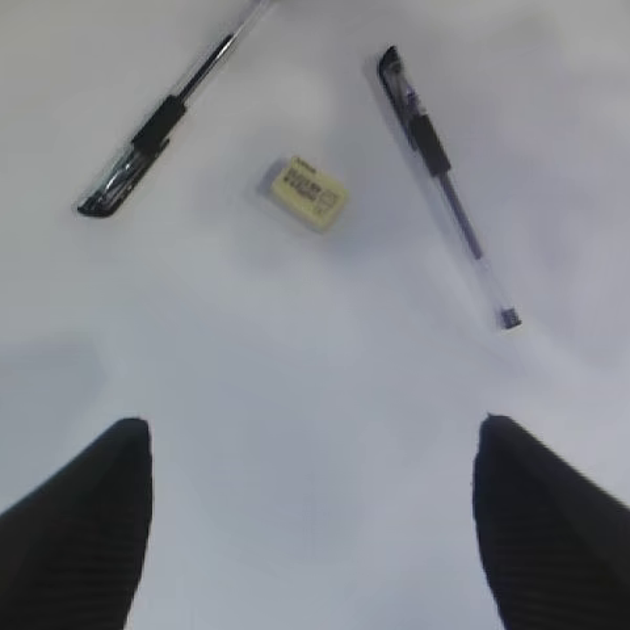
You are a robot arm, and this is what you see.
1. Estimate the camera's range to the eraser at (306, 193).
11.6 inches
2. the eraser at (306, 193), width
0.9 inches
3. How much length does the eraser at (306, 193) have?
1.3 inches
